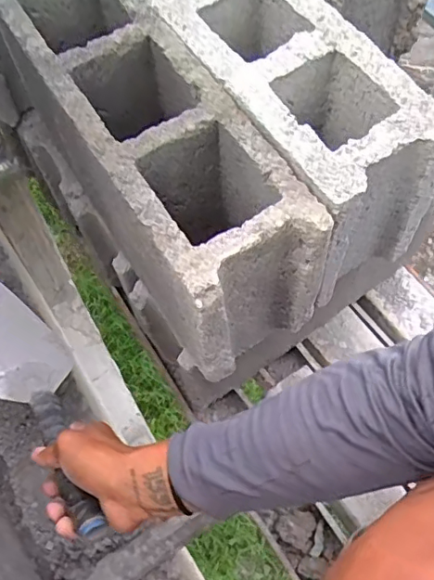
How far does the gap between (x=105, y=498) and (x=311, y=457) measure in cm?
17.3

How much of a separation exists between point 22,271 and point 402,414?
107.3 centimetres

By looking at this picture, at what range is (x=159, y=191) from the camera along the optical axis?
488mm

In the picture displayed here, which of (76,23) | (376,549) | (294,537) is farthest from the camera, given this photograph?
(294,537)

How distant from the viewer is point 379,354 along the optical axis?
39.5cm

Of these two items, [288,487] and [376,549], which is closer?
[376,549]

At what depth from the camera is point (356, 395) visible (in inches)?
15.06

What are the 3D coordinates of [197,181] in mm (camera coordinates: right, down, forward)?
(-18, -100, 507)

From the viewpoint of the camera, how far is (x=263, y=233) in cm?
40.6

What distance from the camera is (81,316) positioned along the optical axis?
5.389ft

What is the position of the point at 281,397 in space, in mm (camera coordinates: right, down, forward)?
(50, 83, 414)

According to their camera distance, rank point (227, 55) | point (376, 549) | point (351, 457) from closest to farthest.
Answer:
point (376, 549), point (351, 457), point (227, 55)

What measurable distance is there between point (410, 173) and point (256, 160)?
13.7 cm

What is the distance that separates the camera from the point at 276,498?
0.403 m

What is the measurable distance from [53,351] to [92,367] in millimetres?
1354

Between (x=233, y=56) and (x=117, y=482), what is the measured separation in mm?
370

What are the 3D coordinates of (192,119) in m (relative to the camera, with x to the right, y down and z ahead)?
(-0.020, -0.139, 0.453)

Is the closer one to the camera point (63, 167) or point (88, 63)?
point (88, 63)

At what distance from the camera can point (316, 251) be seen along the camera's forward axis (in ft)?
1.428

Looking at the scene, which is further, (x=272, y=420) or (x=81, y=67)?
(x=81, y=67)

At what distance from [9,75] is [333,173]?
1.358 feet

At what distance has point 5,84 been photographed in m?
0.646

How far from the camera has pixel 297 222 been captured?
1.347 feet
